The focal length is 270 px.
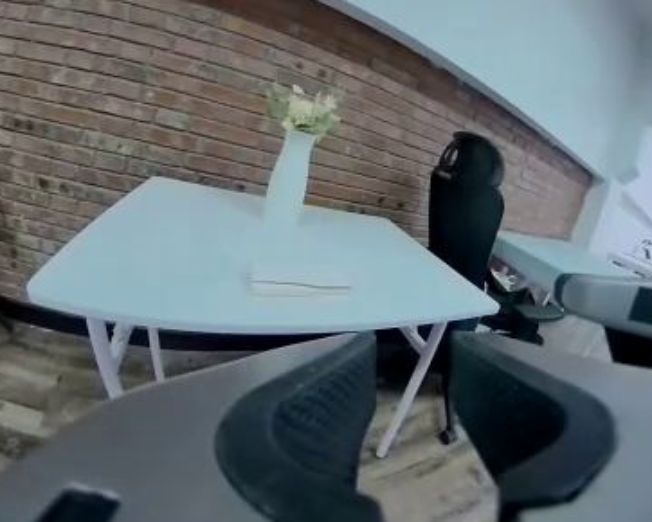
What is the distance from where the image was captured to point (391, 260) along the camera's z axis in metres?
0.669

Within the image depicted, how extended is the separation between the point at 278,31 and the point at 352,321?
3.093 feet

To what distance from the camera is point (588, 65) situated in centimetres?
89.4

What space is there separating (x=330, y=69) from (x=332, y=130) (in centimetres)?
23.0

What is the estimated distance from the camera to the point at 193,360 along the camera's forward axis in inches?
47.17

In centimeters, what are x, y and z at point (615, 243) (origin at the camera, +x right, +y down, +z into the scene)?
(355.2, -0.4, 218.2)

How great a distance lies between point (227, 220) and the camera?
659mm

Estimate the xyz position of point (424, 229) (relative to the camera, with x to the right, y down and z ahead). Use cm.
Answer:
(47.9, -14.8, 128.4)

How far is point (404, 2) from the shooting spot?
25.66 inches

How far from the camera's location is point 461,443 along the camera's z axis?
0.972m

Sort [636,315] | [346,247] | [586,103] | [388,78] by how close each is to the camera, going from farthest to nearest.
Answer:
[586,103]
[388,78]
[346,247]
[636,315]

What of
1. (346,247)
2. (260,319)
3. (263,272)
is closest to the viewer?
(260,319)

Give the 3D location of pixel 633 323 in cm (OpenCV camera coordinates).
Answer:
(14.7, 4.3, 8.2)

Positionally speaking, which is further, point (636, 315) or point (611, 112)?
point (611, 112)

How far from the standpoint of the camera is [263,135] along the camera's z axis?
924 millimetres

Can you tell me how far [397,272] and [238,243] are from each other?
1.120 feet

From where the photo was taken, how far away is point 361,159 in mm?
1044

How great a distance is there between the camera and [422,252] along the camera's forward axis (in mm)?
766

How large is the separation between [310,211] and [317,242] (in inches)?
9.40

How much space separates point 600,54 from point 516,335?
2053mm

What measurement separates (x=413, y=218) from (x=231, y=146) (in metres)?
0.839

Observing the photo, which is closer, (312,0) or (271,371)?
(271,371)

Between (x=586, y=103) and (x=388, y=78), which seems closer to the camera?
(x=388, y=78)
